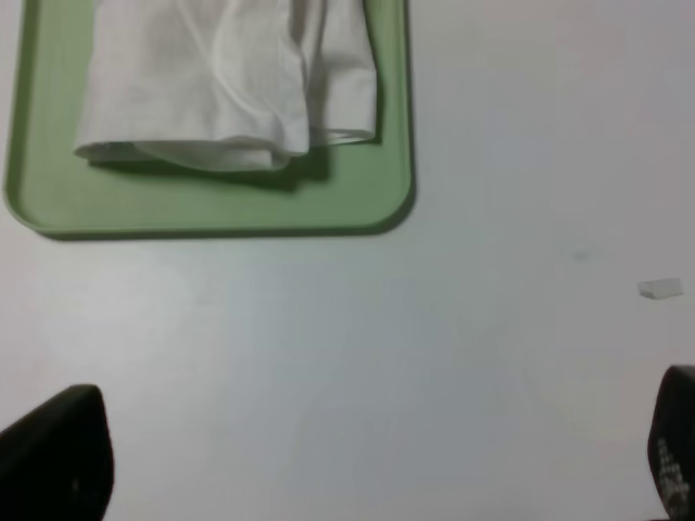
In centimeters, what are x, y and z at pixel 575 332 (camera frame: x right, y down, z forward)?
(14.4, 4.8, 42.1)

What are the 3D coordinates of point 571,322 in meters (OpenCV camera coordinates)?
(0.143, 0.042, 0.423)

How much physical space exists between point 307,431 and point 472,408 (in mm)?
103

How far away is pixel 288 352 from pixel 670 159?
0.284 metres

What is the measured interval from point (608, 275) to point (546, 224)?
5.1 centimetres

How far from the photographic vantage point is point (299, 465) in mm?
402

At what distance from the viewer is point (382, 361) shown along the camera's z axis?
1.366 ft

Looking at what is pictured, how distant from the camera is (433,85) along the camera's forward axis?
0.456 meters

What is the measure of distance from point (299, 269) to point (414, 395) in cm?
10.8

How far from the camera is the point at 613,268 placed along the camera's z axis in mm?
430

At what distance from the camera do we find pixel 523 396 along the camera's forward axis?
1.352 ft

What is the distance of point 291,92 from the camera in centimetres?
41.1

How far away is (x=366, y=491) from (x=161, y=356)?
151 millimetres

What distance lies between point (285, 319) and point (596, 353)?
19.8 centimetres

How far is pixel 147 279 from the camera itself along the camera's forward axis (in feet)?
1.404

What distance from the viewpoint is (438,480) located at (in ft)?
1.313

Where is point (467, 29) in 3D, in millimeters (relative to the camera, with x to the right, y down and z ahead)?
(84, -159, 465)

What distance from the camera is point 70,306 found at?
424 millimetres
